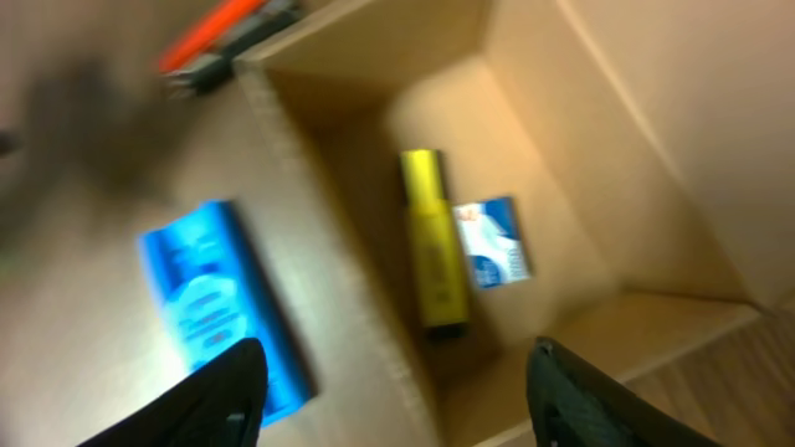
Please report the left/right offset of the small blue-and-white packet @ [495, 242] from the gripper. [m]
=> right: 0.059 metres
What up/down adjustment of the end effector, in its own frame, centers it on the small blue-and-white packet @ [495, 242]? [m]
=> down: 0.039 metres
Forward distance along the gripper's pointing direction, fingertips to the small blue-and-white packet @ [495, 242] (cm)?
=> roughly 14.0 centimetres
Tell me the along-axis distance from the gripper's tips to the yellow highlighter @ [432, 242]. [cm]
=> roughly 14.4 centimetres
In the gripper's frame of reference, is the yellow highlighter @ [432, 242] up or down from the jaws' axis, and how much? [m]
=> down: 0.041 metres
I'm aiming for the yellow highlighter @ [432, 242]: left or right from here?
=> right
